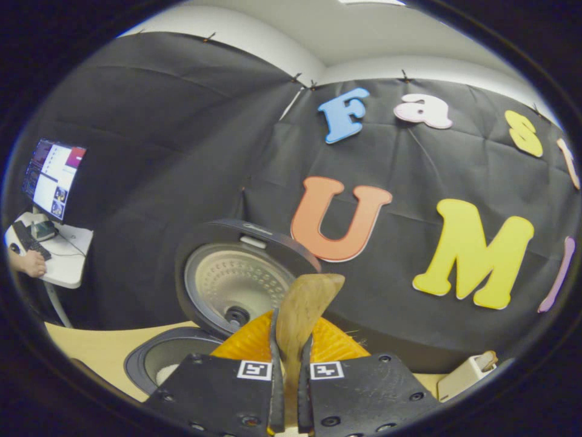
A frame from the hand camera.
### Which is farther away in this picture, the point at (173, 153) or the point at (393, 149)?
point at (173, 153)

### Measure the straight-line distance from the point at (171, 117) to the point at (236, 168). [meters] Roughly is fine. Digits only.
0.55

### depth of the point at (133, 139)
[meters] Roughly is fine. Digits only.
0.80

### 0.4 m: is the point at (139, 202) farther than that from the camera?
yes

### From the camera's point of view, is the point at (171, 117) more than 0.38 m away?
yes

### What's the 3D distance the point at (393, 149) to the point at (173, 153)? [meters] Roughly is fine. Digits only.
0.96

